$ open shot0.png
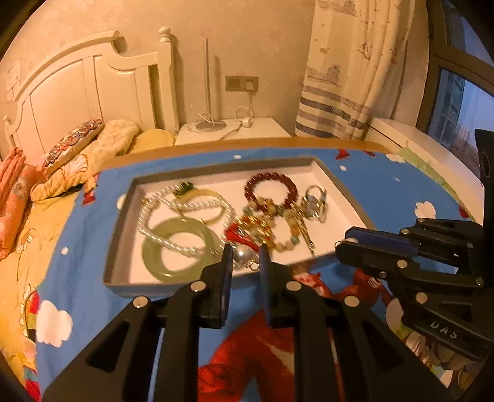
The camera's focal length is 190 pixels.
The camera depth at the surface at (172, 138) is 81.1 cm.
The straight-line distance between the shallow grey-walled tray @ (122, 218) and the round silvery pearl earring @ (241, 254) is 16.5 cm.
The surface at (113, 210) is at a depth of 23.5 cm.
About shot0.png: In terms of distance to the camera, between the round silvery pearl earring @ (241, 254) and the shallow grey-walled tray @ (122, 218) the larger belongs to the shallow grey-walled tray.
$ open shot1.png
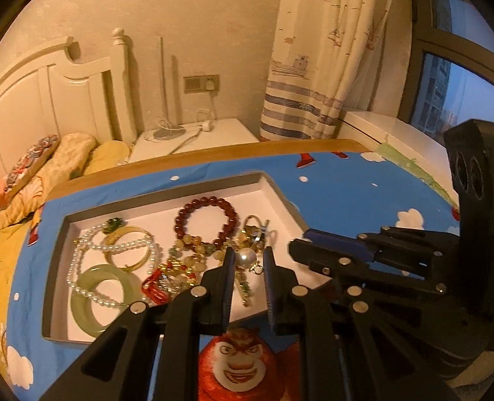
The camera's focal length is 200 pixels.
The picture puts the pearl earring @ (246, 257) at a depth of 12.1 cm.
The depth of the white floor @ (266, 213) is 25.1 cm.
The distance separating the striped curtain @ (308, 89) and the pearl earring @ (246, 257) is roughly 74.8 cm.
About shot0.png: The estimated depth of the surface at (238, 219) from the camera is 21.8 cm.
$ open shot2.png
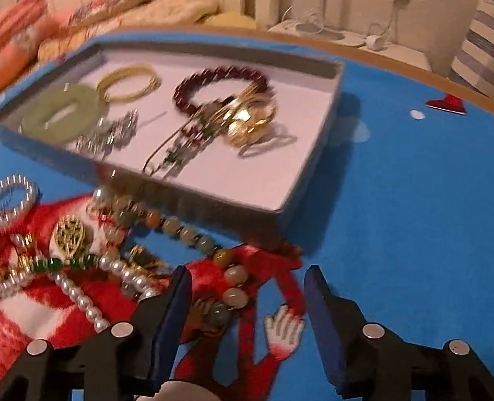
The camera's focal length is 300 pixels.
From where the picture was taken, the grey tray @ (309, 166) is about 14.9 cm away.
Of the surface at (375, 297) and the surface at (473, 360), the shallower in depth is the surface at (473, 360).
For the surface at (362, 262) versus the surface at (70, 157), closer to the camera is the surface at (362, 262).
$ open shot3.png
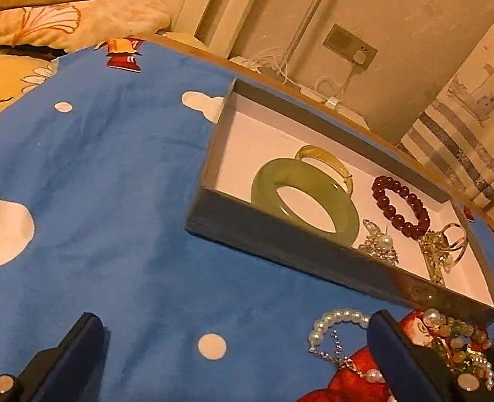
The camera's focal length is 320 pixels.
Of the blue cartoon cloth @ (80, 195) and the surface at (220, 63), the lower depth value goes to the blue cartoon cloth @ (80, 195).
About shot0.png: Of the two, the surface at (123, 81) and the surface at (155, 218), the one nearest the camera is the surface at (155, 218).
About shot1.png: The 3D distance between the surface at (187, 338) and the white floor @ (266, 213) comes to 20.6 cm.
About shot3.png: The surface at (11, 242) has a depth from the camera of 11.6 cm.
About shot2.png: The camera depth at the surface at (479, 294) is 12.0 cm.
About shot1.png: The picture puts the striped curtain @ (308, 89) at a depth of 65.7 cm.
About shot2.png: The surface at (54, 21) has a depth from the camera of 87.2 cm.
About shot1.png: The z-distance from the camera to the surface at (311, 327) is 5.6 cm.
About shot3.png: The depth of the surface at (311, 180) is 23.7 cm.
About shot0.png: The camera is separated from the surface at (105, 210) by 23.2 cm.
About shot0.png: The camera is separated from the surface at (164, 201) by 22.7 cm.
